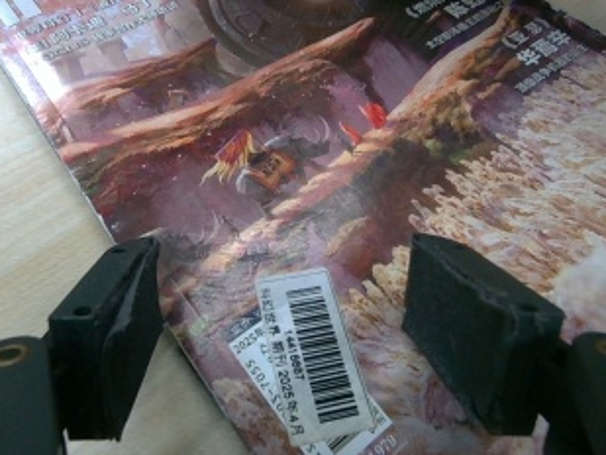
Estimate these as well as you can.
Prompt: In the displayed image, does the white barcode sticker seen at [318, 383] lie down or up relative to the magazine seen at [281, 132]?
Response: Down

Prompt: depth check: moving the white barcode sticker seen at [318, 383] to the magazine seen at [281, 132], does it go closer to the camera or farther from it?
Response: Farther

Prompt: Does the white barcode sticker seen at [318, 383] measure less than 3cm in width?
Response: Yes

